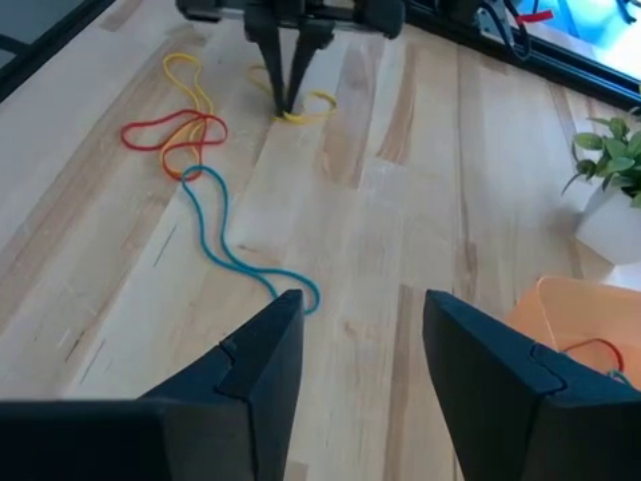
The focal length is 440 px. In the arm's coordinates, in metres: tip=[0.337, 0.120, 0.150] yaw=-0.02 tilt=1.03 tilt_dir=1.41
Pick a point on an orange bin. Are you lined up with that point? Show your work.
Orange bin: at (582, 315)
Where the gripper would land if lowered straight down: (279, 451)
Offset right in the picture ≈ 0.215 m
Offset up in the picture ≈ 0.098 m
Picture right, in the arm's axes = (cos(yaw), sin(yaw)) = (cos(-0.02), sin(-0.02)) = (1.000, -0.020)
Picture up, in the arm's axes = (-sin(yaw), cos(yaw)) = (0.020, 1.000)
Move = offset right × picture right + offset up × picture up = 0.215 × (1.000, -0.020) + 0.098 × (0.020, 1.000) = (0.217, 0.094) m
Target = tip + move = (0.337, 0.120) + (0.217, 0.094) = (0.554, 0.214) m
Length of the move = √(0.217² + 0.094²) = 0.236 m
Lined up (within 0.02 m)? 0.236 ≥ 0.02, so no
